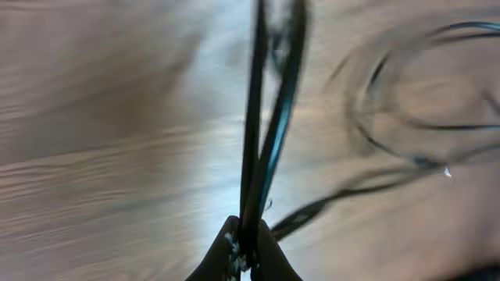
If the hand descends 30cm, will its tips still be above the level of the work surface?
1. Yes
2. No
2.
